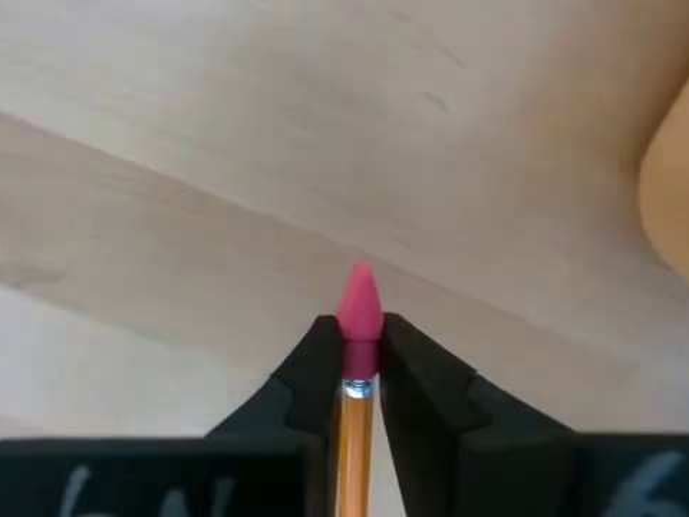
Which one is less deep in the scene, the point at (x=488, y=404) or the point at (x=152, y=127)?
the point at (x=488, y=404)
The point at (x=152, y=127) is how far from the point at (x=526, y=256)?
4.1 inches
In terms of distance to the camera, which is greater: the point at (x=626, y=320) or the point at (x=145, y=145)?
the point at (x=626, y=320)
